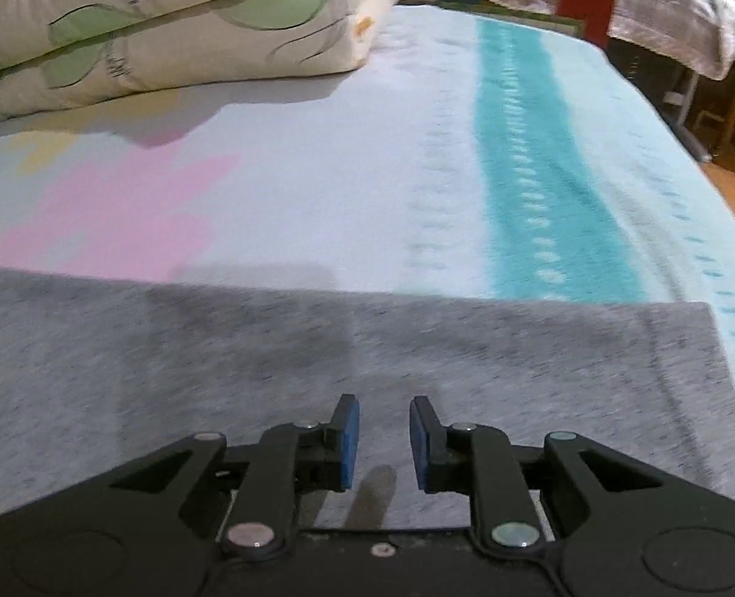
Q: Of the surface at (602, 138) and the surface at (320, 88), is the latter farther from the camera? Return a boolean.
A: True
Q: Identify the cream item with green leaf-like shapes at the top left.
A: It is soft, padded bedding, such as a pillow or a folded quilt.
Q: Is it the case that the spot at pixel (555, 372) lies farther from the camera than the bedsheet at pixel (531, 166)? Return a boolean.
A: False
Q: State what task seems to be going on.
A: The open gripper is over a grey cloth lying on a bed, possibly to handle or fold it, though the exact task isn't clear.
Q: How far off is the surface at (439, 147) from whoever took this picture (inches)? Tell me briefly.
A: Roughly 14.3 inches from the viewpoint.
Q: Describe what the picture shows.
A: A black two-fingered gripper is held open above a grey cloth on a pale sheet with a turquoise stripe and a pink flower pattern, with cream patterned bedding at the top left.
